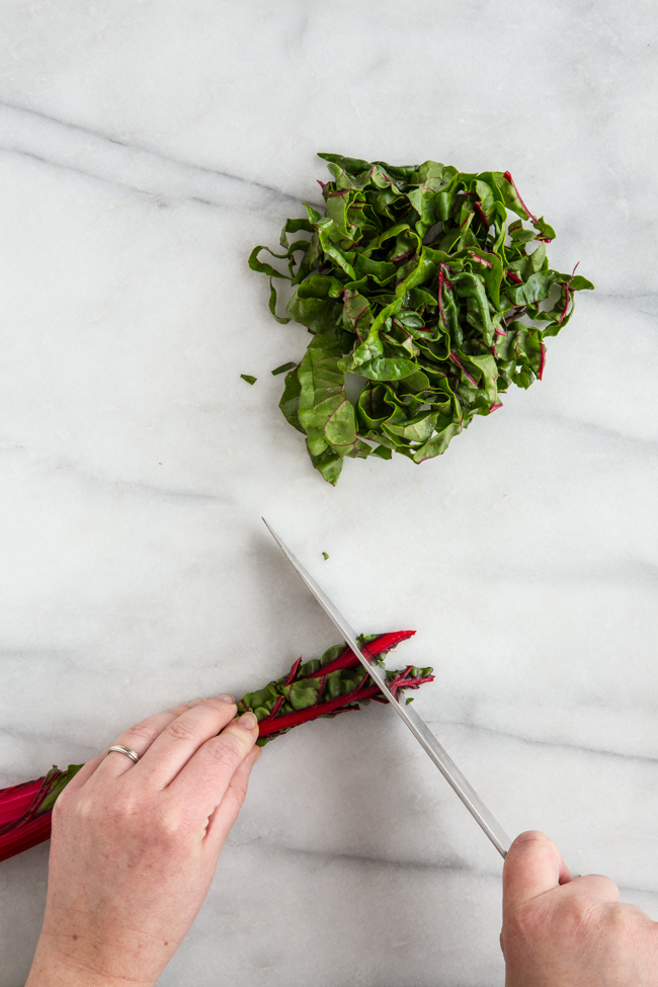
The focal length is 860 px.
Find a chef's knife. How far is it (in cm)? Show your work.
Position in the image: (406, 712)
Edge pixels: (263, 517), (506, 851)
Apparent span = sqrt((506 - 263)^2 + (851 - 517)^2) = 413 px
Actual span ≈ 20.8 cm
Depth = focal length * actual span / apparent span = 860 * 20.8 / 413 = 43.3 cm
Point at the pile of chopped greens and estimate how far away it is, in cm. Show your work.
Position in the image: (413, 306)
Edge pixels: (316, 467), (498, 172)
Apparent span = sqrt((498 - 316)^2 + (467 - 172)^2) = 347 px
Actual span ≈ 17.5 cm
Depth = focal length * actual span / apparent span = 860 * 17.5 / 347 = 43.4 cm
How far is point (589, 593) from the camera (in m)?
0.482
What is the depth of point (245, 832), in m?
0.469
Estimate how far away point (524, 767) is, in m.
0.478
